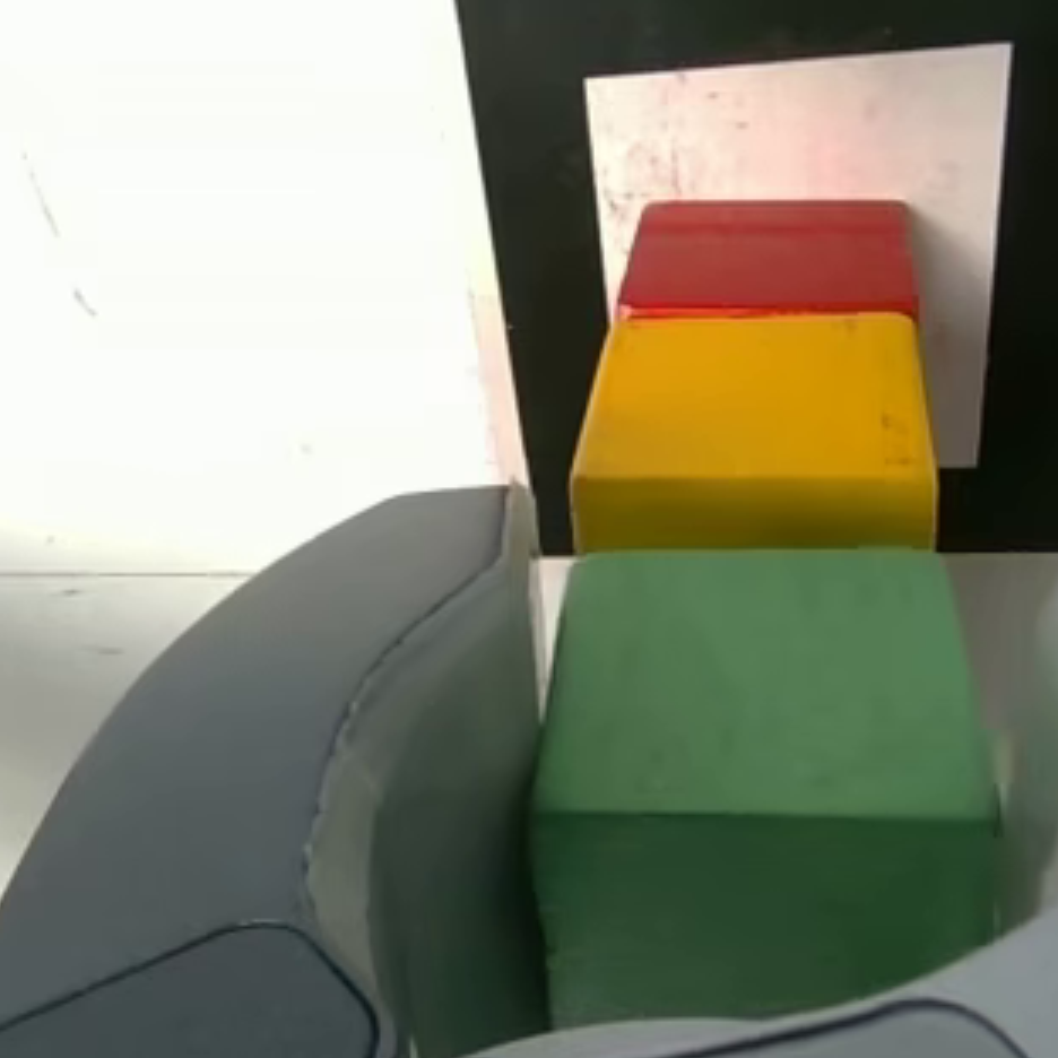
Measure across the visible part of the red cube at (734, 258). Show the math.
True size ≈ 3.9 cm
Endpoints: (632, 257), (910, 261)
Size in the image = √((910 − 632)² + (261 − 257)²) = 278 px
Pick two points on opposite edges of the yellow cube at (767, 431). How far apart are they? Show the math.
True size ≈ 3.9 cm
Endpoints: (580, 435), (925, 428)
Size in the image = √((925 − 580)² + (435 − 428)²) = 345 px
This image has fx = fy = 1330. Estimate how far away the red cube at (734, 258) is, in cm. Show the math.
Depth = focal length × true size ÷ size in the image = 1330 × 3.9 ÷ 278 = 18.7 cm
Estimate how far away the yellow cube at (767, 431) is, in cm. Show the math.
Depth = focal length × true size ÷ size in the image = 1330 × 3.9 ÷ 345 = 15.0 cm
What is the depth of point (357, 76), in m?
0.20
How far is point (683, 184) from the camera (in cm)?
20.6
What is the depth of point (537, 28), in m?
0.20
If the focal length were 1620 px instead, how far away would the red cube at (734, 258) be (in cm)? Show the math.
Depth = focal length × true size ÷ size in the image = 1620 × 3.9 ÷ 278 = 22.7 cm
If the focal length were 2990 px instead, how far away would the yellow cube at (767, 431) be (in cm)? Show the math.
Depth = focal length × true size ÷ size in the image = 2990 × 3.9 ÷ 345 = 33.8 cm
